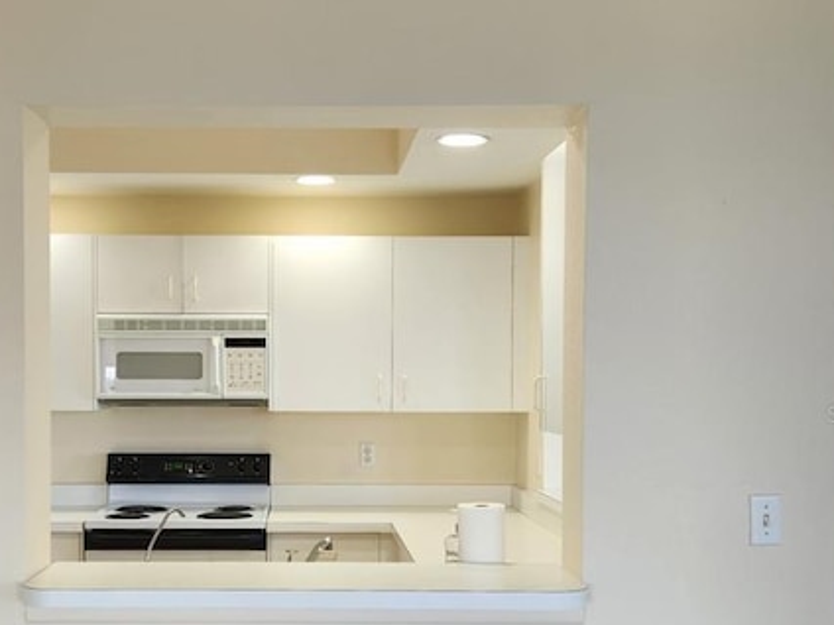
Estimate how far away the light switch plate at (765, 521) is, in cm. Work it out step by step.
Endpoints: (765, 495), (765, 547)
Real size ≈ 11.7 cm
Apparent size = 547 − 495 = 52 px
Focal length ≈ 970 px
Distance from the camera = focal length × real size / apparent size = 970 × 11.7 / 52 = 218.2 cm
